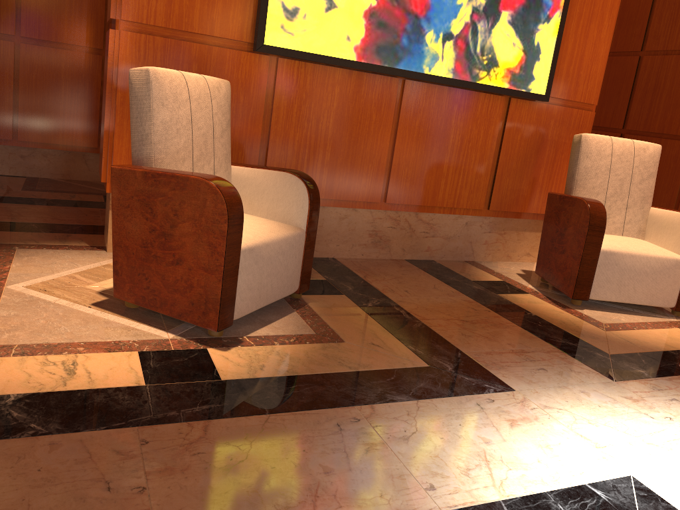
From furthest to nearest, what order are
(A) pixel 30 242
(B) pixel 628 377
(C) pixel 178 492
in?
(A) pixel 30 242, (B) pixel 628 377, (C) pixel 178 492

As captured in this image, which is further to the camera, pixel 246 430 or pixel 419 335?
pixel 419 335

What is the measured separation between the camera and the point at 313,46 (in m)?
3.16

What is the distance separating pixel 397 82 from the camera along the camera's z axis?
348cm

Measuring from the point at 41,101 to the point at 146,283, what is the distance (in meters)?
3.16

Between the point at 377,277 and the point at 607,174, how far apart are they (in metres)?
1.57

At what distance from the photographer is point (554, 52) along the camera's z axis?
379 cm

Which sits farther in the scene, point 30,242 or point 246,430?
point 30,242

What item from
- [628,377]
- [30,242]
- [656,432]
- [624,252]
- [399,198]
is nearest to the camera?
[656,432]

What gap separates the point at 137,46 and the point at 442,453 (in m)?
2.33

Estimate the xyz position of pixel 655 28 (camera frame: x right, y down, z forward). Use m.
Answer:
(3.18, -2.04, 5.93)

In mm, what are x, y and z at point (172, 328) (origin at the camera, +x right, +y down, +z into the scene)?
(-643, 372, 2256)

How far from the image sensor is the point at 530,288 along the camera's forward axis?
358 cm

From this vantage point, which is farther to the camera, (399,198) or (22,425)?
(399,198)

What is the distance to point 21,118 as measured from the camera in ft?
15.3

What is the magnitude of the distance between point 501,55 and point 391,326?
1.99 metres

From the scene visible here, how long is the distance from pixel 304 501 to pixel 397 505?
23 centimetres

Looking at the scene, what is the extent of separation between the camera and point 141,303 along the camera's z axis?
2.30 meters

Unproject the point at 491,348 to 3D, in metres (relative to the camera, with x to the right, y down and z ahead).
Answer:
(0.64, 0.50, 2.51)

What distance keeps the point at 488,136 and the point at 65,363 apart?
2885mm

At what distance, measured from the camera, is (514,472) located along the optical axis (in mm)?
1627

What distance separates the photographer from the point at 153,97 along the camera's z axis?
229cm

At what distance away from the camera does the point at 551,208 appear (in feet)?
12.0
